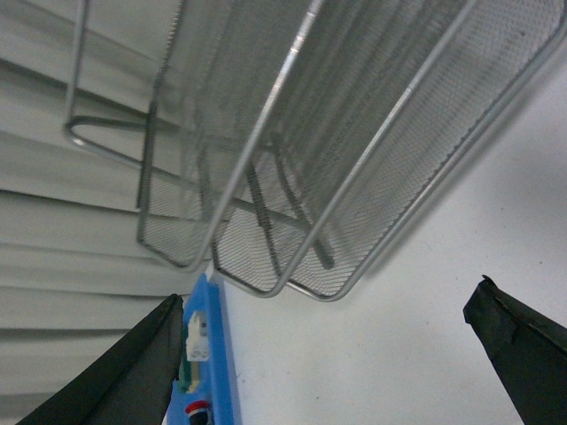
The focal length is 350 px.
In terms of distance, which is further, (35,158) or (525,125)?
(35,158)

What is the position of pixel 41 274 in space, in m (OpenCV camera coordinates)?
(-0.407, 0.096, 0.586)

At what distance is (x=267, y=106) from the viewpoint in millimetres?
174

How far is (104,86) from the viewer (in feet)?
1.432

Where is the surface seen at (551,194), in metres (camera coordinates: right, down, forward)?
(0.152, -0.013, 0.199)

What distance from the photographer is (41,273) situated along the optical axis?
0.585 m

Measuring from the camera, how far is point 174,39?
0.431 meters

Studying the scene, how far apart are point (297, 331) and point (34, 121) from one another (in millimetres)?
399

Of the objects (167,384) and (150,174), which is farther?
(150,174)

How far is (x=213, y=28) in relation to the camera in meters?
0.435

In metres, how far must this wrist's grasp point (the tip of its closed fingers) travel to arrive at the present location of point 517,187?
0.183

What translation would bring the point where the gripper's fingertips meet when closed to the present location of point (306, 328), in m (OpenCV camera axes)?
(0.016, 0.098, 0.281)

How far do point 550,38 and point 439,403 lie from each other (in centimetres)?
23.3

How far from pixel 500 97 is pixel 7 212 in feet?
2.001

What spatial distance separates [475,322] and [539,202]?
14.3 cm

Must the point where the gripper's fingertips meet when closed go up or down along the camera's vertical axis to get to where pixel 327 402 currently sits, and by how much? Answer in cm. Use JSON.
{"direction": "down", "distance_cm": 15.3}

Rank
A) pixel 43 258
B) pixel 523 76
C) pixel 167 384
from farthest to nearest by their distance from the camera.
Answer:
pixel 43 258, pixel 523 76, pixel 167 384

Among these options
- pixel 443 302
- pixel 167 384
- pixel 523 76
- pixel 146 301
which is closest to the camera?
pixel 167 384

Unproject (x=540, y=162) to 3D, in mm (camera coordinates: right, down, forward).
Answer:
(152, -32, 207)

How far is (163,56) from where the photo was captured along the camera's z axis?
44.2 cm

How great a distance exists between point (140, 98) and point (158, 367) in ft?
1.480

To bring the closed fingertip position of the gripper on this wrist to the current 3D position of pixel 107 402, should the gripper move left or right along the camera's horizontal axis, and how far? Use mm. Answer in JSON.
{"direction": "left", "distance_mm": 40}

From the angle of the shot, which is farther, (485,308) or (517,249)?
(517,249)

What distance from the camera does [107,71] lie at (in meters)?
0.428

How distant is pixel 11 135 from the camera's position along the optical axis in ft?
1.465

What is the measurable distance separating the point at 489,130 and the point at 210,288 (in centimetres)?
50.3

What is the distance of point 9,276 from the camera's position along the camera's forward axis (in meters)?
0.569
